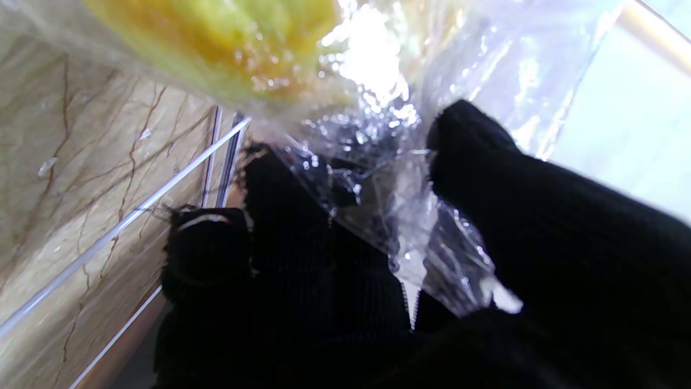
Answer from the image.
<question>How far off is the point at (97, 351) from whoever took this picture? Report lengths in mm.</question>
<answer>About 365 millimetres.</answer>
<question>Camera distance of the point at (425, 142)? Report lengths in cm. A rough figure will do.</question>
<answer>About 10 centimetres.</answer>
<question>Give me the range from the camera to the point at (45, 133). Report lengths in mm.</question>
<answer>About 122 millimetres.</answer>
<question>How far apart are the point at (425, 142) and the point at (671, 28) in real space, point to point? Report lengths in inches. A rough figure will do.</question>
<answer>About 45 inches.</answer>
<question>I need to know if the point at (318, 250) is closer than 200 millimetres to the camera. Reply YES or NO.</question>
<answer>YES.</answer>
